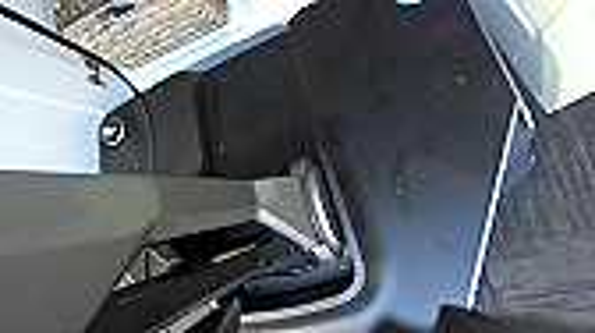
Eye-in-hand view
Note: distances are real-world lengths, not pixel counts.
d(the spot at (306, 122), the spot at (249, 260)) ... 0.282 metres.
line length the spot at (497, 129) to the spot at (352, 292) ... 0.254 metres.
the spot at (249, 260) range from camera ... 0.238 metres.
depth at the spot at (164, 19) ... 0.656 metres.
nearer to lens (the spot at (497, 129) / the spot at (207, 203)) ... The spot at (207, 203).
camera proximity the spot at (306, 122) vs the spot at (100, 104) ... The spot at (306, 122).
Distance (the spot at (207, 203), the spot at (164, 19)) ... 0.611 metres.
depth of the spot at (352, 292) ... 0.361 metres.
